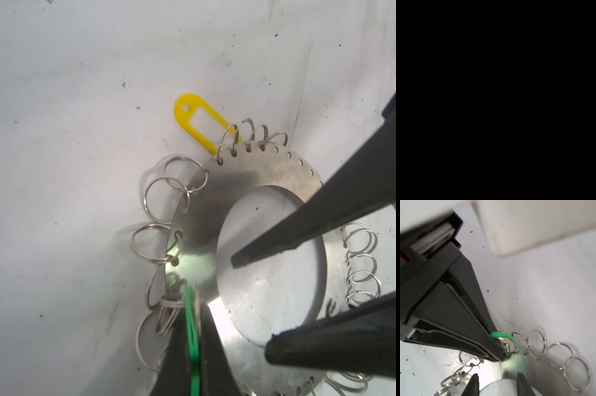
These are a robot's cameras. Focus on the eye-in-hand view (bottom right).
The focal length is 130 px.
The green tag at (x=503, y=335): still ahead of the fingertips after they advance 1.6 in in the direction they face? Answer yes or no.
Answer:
No
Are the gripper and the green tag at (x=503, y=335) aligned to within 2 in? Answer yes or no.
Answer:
Yes
